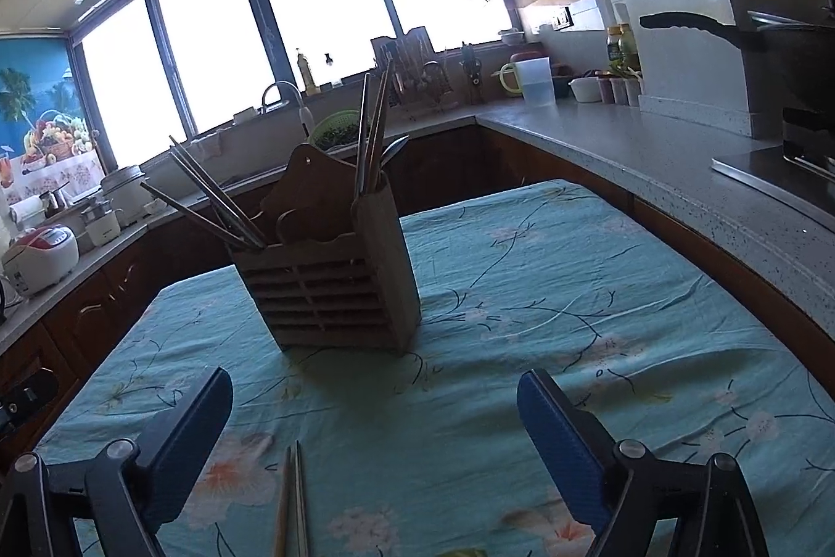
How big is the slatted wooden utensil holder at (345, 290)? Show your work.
True size ~ 17.4 cm
Edge pixels: (292, 153), (344, 346)
Apparent size = sqrt((344 - 292)**2 + (346 - 153)**2) = 200 px
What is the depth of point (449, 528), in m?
0.157
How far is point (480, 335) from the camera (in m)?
0.289
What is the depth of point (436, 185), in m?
1.246
